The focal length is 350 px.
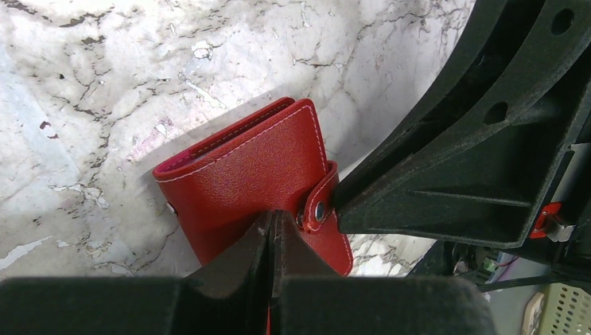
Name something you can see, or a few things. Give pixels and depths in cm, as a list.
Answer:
- snap strap [324,206]: 16.9 cm

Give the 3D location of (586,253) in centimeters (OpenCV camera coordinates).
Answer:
(25.3, 7.5, 29.9)

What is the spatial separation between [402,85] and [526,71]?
0.12 metres

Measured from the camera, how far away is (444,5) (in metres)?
0.25

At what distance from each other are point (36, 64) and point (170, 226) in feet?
0.23

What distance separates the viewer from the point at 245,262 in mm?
87

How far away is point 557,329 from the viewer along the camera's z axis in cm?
64.3

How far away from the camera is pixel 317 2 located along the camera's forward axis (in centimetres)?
17.2

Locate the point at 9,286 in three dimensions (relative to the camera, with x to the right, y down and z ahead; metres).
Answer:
(-0.028, 0.012, 0.033)

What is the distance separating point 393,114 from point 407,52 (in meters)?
0.04

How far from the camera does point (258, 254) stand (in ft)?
0.31

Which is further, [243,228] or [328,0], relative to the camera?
[328,0]

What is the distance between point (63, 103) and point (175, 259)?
0.07m

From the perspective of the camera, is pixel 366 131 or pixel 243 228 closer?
pixel 243 228

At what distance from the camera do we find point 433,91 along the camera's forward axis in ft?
0.52

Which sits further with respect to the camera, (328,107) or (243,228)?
(328,107)

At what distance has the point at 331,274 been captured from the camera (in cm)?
7.9

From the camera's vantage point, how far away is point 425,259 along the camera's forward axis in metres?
0.30
